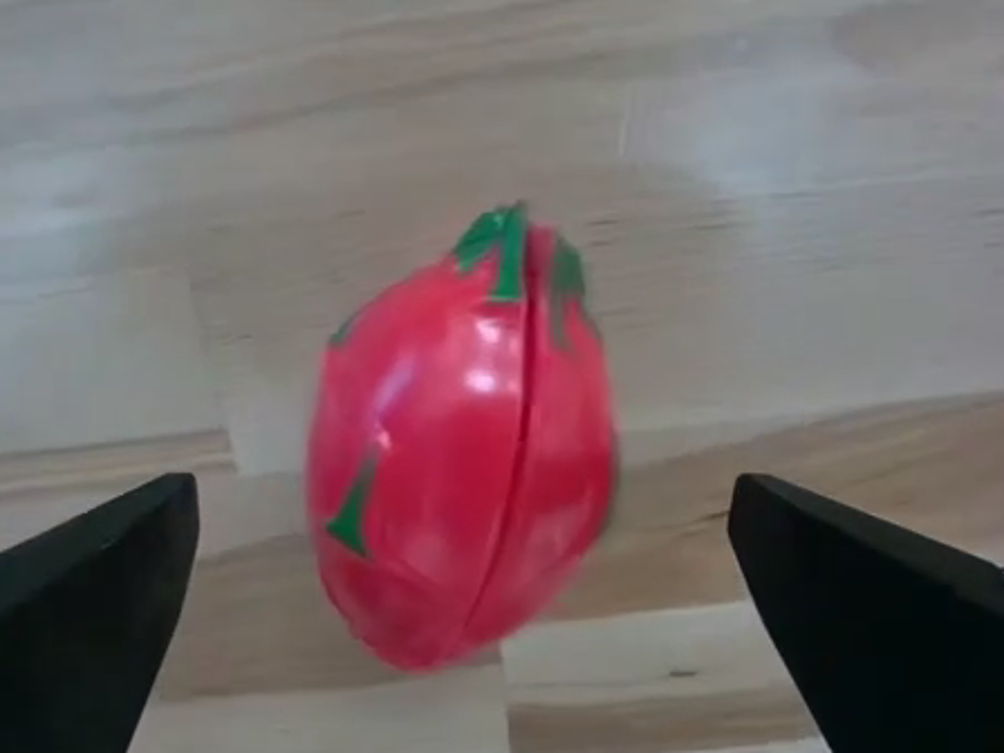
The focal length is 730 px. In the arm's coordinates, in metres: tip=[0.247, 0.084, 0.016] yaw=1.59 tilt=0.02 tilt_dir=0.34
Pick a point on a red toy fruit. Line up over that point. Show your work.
Red toy fruit: pixel (462, 431)
Going straight down, the gripper lands at: (483, 511)
Gap right in the picture ≈ -0.004 m
Gap up in the picture ≈ 0.018 m
Picture right, in the arm's axes = (cos(yaw), sin(yaw)) = (cos(1.59), sin(1.59)) = (-0.019, 1.000)
Picture up, in the arm's axes = (-sin(yaw), cos(yaw)) = (-1.000, -0.019)
Move = gap right * picture right + gap up * picture up = -0.004 * (-0.019, 1.000) + 0.018 * (-1.000, -0.019) = (-0.018, -0.004) m
New position = tip + move = (0.247, 0.084) + (-0.018, -0.004) = (0.229, 0.080) m
Length of the move = sqrt((-0.018)^2 + (-0.004)^2) = 0.018 m
Already lined up (within 0.02 m)? 0.018 < 0.02, so yes
